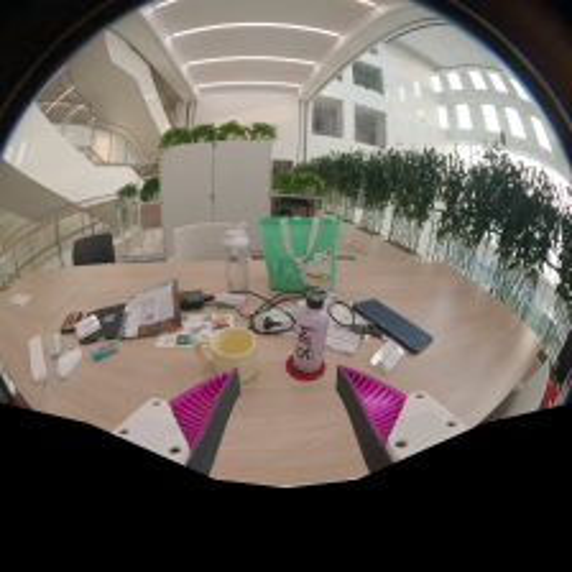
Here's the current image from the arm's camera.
yellow cup (x, y) = (233, 343)
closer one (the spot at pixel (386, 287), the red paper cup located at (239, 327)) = No red paper cup visible
green bag position in the image = (300, 251)
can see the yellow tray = No
direct distance the spot at pixel (141, 128)–the spot at pixel (248, 116) (inches) = 131
